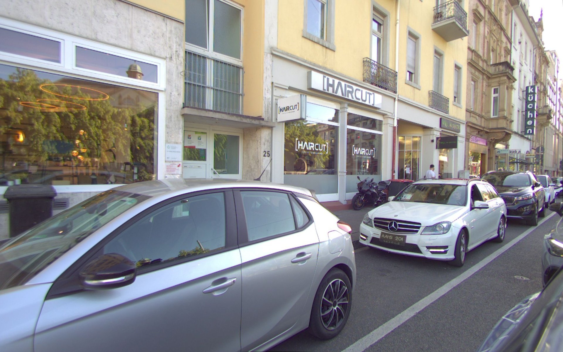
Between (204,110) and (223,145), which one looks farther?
(223,145)

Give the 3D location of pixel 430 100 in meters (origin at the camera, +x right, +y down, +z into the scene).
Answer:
(7.56, -3.43, 14.45)

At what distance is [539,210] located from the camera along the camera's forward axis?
29.3 ft

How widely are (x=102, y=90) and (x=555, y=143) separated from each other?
62.0m

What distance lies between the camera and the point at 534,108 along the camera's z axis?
94.1ft

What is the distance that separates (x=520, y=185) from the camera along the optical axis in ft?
30.4

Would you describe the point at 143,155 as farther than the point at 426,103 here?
No

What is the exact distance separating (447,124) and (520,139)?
19285mm

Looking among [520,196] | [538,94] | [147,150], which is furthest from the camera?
[538,94]

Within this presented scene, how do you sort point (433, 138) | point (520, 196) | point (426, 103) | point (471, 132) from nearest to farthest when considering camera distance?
point (520, 196), point (426, 103), point (433, 138), point (471, 132)

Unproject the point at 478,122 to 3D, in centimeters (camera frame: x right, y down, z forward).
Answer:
(1305, -315, 1891)

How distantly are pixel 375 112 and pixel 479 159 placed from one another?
14.9 metres

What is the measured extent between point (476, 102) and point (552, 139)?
119 ft

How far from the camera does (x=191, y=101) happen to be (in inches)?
250

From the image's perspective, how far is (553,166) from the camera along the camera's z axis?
43.3 metres

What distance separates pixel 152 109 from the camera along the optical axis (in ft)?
22.3

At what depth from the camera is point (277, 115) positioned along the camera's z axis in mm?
8046

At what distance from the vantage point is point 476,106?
19.8 m

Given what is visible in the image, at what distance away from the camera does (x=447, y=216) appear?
4878 mm

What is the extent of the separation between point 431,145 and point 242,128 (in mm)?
11428

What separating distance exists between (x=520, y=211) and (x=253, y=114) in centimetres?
838

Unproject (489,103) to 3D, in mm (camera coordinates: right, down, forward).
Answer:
(15402, -4838, 21183)

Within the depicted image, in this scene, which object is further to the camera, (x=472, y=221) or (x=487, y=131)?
(x=487, y=131)
